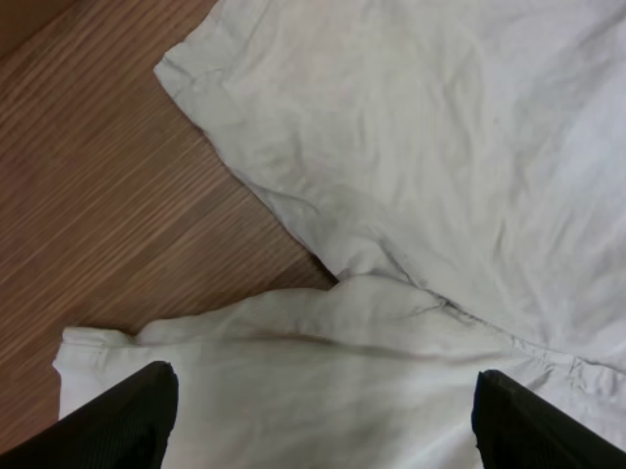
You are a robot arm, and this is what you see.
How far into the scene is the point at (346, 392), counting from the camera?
0.277 meters.
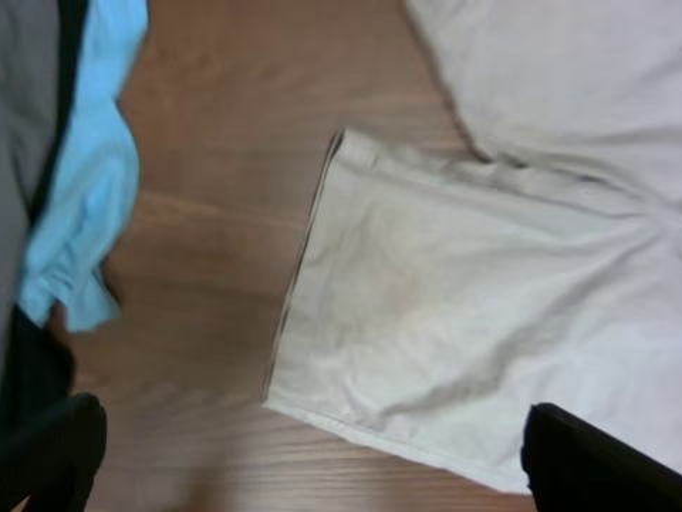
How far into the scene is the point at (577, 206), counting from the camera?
0.433 meters.
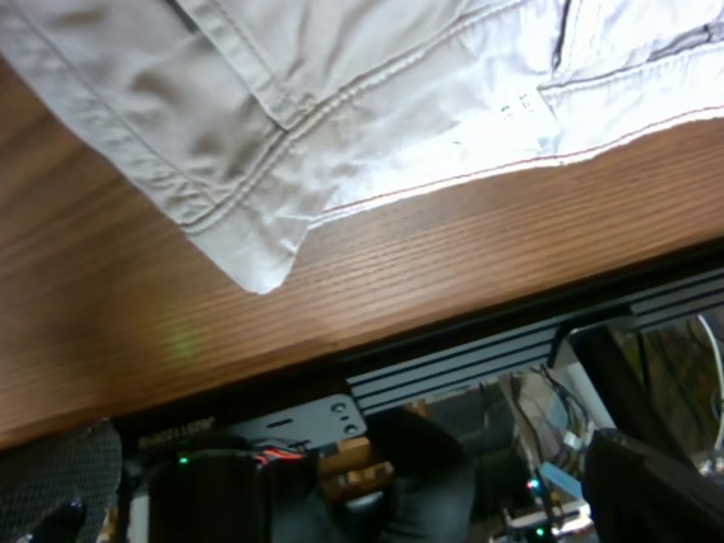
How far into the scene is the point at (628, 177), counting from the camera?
0.222 meters.
